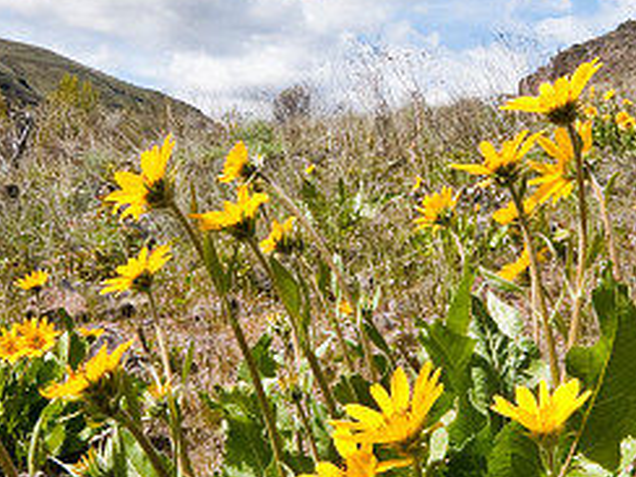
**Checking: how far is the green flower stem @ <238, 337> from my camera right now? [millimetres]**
708mm.

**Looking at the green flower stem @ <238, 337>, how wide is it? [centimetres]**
0.6cm.

